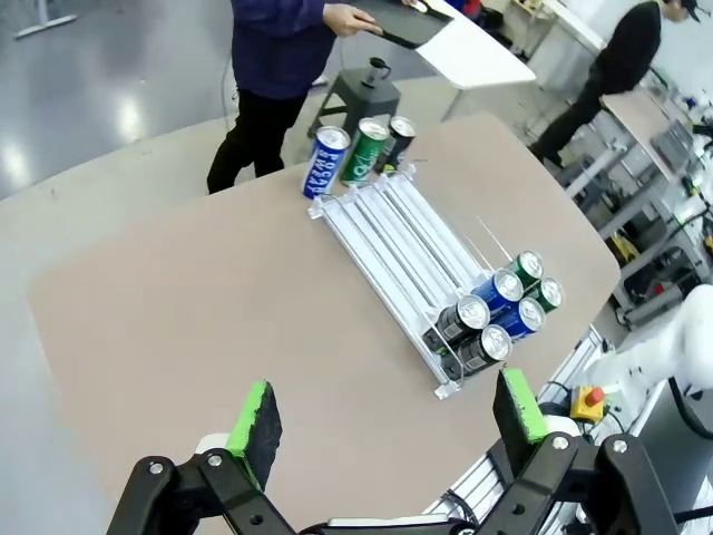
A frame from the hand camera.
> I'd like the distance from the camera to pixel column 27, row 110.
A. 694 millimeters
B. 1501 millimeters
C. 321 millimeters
B
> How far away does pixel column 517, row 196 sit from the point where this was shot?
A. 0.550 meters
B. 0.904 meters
B
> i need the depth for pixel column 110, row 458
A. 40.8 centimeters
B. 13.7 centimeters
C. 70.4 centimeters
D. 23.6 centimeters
A
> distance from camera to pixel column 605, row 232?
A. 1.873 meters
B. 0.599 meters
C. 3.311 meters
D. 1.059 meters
A
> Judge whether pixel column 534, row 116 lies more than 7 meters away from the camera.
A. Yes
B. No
B
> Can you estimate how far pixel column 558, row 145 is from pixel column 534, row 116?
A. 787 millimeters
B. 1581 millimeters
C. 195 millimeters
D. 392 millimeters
A
